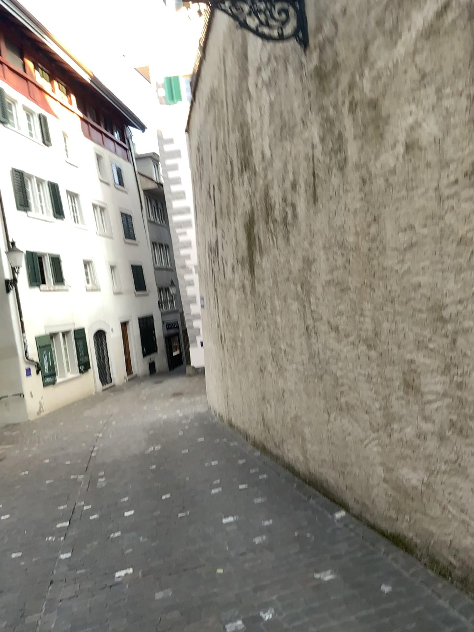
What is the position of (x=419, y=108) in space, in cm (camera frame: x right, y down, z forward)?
(82, -89, 233)

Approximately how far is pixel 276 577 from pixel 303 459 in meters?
1.89

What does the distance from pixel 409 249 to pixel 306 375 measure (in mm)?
2180

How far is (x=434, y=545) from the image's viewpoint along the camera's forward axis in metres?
2.63

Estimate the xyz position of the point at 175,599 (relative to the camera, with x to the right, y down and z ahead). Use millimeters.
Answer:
(-341, 1635, 2943)

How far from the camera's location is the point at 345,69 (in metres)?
3.12

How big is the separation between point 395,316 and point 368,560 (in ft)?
4.62

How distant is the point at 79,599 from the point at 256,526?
4.33ft

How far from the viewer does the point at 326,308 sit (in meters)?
3.89

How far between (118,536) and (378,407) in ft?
8.10

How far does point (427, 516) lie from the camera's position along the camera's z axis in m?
2.69

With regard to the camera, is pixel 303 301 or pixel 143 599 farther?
pixel 303 301

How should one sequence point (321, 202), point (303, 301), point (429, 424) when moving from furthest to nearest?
point (303, 301)
point (321, 202)
point (429, 424)

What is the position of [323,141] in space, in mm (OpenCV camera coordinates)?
(600, -1154, 3588)

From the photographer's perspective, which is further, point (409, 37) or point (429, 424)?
point (429, 424)

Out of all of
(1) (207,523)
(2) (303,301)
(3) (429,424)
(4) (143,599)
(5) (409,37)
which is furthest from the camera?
(2) (303,301)

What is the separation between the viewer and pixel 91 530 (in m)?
4.53

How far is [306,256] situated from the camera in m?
4.26

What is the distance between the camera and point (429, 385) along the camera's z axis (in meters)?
2.54

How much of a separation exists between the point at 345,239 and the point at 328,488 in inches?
82.3

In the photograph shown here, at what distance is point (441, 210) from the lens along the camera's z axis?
2.25 metres

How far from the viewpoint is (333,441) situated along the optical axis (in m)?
4.03
